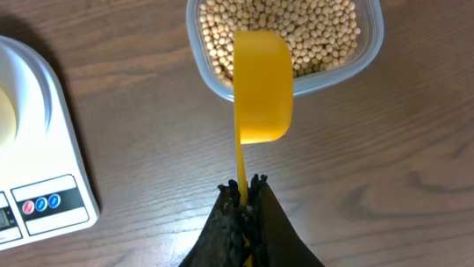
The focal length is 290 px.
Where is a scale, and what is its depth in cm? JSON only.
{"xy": [28, 202], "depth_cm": 29.2}
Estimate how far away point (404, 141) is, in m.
0.313
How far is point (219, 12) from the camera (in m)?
0.254
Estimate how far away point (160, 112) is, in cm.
31.0
